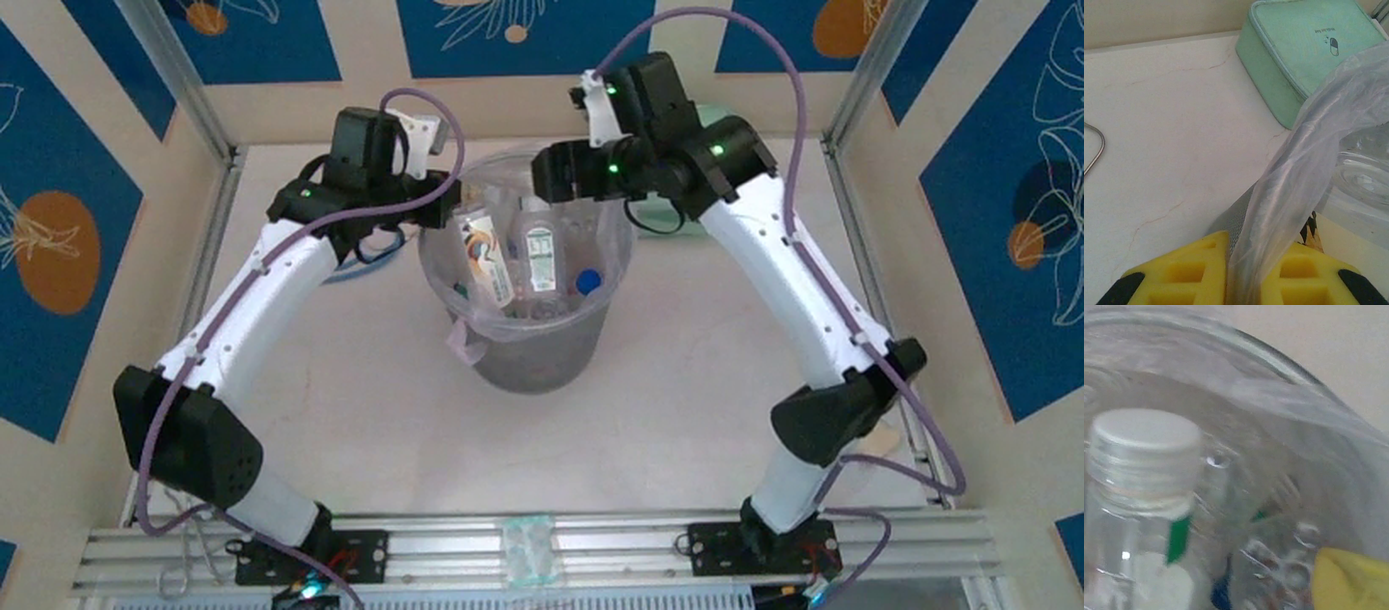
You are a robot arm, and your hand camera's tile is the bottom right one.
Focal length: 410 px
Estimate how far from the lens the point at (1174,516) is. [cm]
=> 14.9 centimetres
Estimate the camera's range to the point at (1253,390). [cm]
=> 14.7 centimetres
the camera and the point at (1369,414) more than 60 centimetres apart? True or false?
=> false
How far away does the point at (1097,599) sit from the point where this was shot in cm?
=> 14.8 centimetres
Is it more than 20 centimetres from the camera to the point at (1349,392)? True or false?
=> true
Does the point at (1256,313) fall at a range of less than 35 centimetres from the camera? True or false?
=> false
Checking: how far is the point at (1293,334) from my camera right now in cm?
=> 46.4 centimetres
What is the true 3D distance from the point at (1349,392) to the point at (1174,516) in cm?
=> 33.3 centimetres
